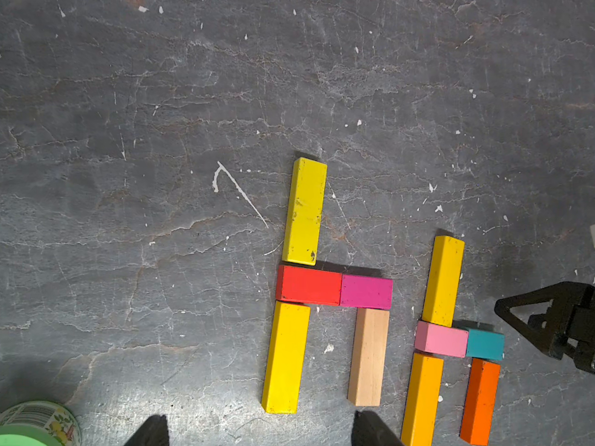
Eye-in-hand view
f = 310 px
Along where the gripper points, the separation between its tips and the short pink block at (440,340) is 195 millimeters.
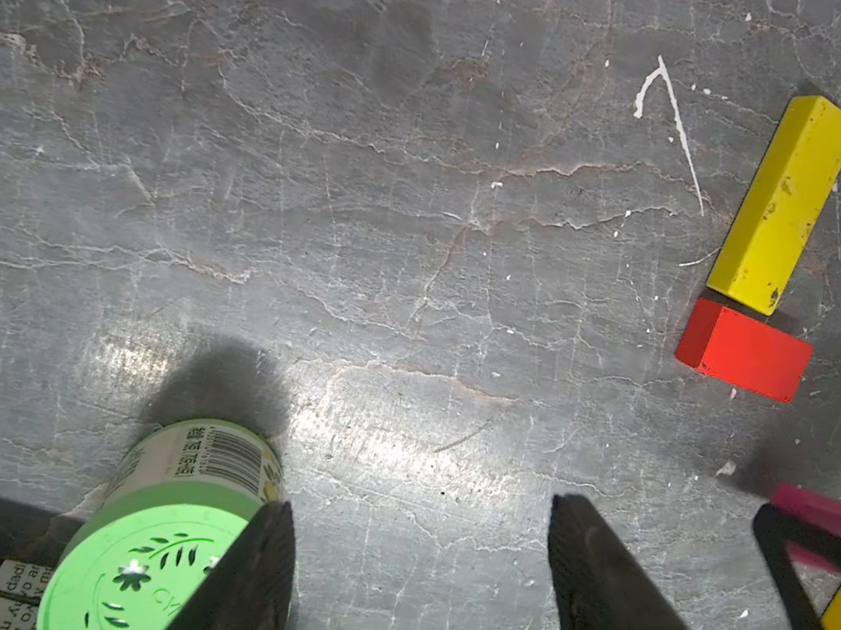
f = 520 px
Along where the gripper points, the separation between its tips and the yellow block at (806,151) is 155 millimeters.
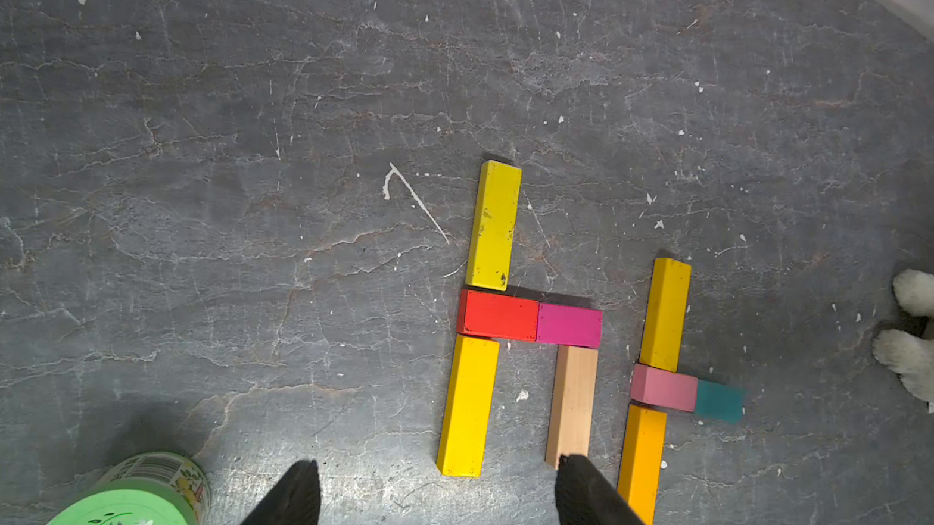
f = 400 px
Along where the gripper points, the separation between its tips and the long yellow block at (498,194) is 225 millimeters.
